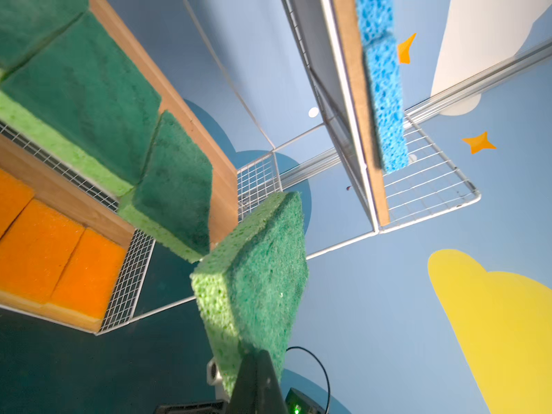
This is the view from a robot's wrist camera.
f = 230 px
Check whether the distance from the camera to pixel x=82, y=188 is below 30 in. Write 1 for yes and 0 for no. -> 1
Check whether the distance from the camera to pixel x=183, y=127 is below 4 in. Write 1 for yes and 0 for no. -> 0
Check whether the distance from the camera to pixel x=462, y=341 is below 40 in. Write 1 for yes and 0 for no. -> 1
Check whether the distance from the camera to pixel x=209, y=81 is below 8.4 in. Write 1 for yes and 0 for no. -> 0
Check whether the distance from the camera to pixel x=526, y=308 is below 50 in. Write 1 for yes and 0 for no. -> 1
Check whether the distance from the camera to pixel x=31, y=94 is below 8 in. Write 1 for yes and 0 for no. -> 1
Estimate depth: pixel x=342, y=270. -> about 23.1 in
